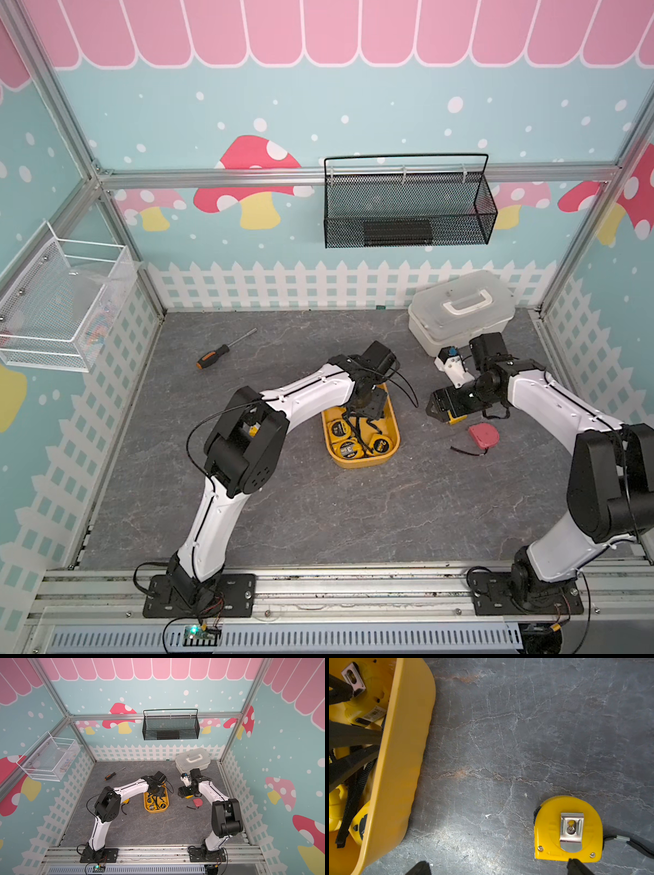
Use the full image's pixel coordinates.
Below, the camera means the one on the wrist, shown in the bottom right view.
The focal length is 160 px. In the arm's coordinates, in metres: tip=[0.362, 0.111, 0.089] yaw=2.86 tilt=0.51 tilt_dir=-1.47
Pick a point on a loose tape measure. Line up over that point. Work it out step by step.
Loose tape measure: pixel (568, 827)
Going straight down, the gripper lands at: (513, 833)
Offset right in the image ≈ 0.052 m
Offset up in the image ≈ 0.016 m
Image right, in the arm's axes = (cos(yaw), sin(yaw)) = (cos(2.86), sin(2.86)) = (-0.961, 0.278)
Image up, in the arm's axes = (-sin(yaw), cos(yaw)) = (-0.278, -0.961)
Move = offset right × image right + offset up × image up = 0.052 × (-0.961, 0.278) + 0.016 × (-0.278, -0.961) = (-0.054, -0.001) m
Goal = tip + move = (0.362, 0.111) + (-0.054, -0.001) = (0.308, 0.110) m
Distance to move = √((-0.054)² + (-0.001)²) = 0.054 m
Lined up already (within 0.02 m)? 0.054 ≥ 0.02, so no
